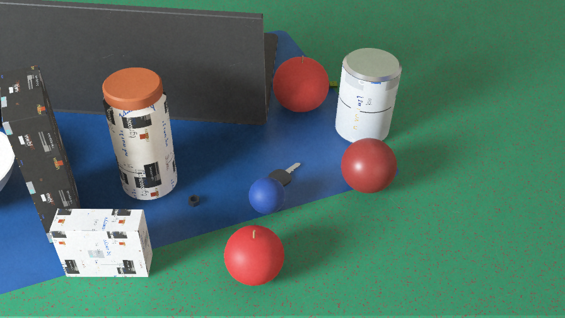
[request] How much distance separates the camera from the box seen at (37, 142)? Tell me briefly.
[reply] 52.3 cm or so.
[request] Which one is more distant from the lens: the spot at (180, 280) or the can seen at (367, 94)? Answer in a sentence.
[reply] The farther one is the can seen at (367, 94).
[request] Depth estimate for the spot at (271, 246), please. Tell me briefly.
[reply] 55.4 cm from the camera.
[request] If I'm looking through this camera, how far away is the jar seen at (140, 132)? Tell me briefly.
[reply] Approximately 58.7 cm.
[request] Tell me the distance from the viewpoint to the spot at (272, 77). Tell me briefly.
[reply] 84.1 cm, roughly.
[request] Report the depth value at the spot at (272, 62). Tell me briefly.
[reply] Around 86.9 cm.
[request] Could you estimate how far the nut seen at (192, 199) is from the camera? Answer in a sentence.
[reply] The camera is 66.4 cm from the nut seen at (192, 199).
